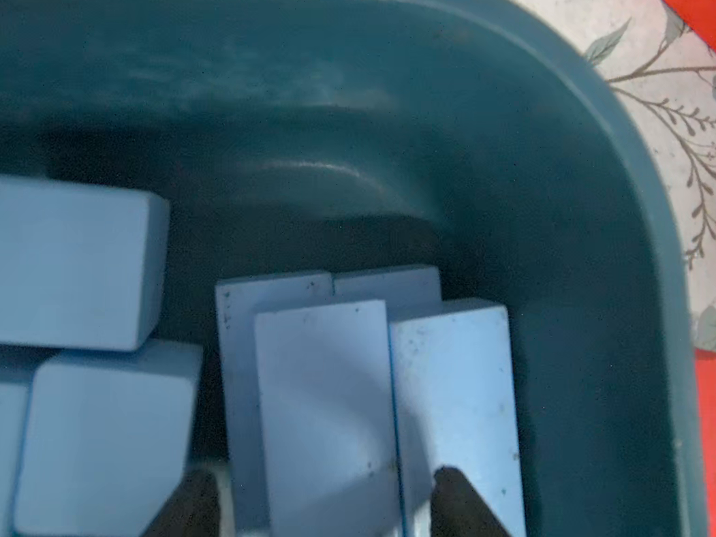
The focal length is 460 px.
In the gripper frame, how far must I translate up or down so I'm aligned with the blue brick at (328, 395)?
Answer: Shift 18mm up to line up.
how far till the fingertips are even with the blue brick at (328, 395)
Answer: I'd say 7mm.
